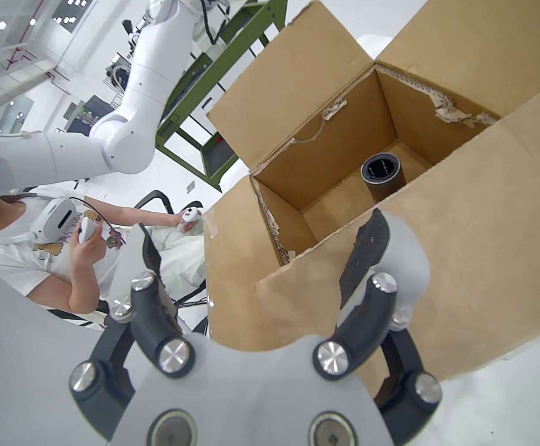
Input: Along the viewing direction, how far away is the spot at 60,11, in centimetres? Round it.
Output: Estimated at 324 centimetres.
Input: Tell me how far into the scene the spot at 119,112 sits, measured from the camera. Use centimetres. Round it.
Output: 38 centimetres or so.
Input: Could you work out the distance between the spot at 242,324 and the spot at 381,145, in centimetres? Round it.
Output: Approximately 36 centimetres.
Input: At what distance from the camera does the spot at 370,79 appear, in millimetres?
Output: The camera is 266 millimetres from the spot at 370,79.
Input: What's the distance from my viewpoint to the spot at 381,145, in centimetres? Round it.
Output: Depth: 36 centimetres.
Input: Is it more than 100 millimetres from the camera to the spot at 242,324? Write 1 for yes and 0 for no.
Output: 1
